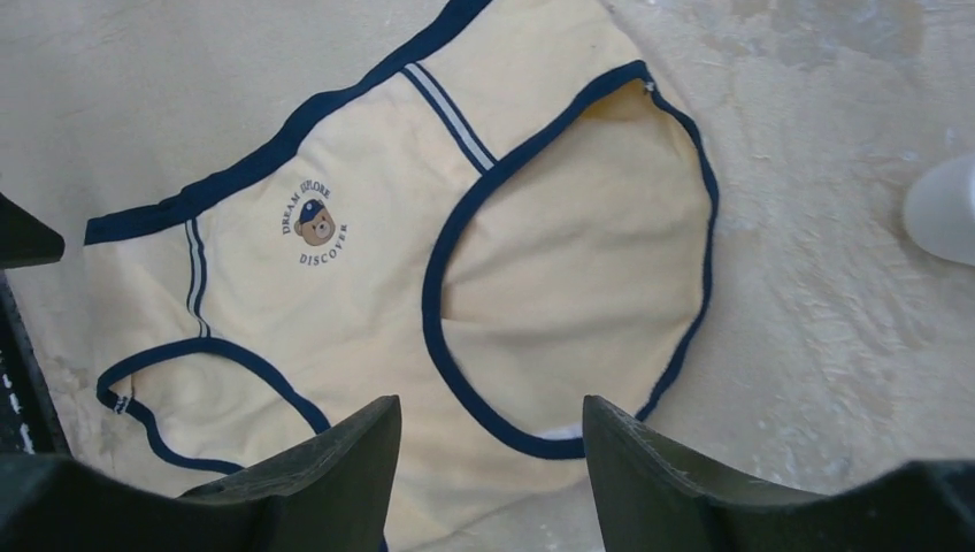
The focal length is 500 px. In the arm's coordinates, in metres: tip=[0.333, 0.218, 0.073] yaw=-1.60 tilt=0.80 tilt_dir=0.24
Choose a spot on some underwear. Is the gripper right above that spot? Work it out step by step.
Underwear: pixel (445, 255)
Going straight down, the gripper lands at: (529, 372)
Offset right in the picture ≈ -0.037 m
Offset up in the picture ≈ 0.050 m
Picture right, in the arm's axes = (cos(yaw), sin(yaw)) = (cos(-1.60), sin(-1.60)) = (-0.029, -1.000)
Picture up, in the arm's axes = (-sin(yaw), cos(yaw)) = (1.000, -0.029)
Move = offset right × picture right + offset up × picture up = -0.037 × (-0.029, -1.000) + 0.050 × (1.000, -0.029) = (0.051, 0.036) m
Target = tip + move = (0.333, 0.218) + (0.051, 0.036) = (0.384, 0.254) m
Distance to move = √(0.051² + 0.036²) = 0.062 m
Lined up (within 0.02 m)? 0.062 ≥ 0.02, so no
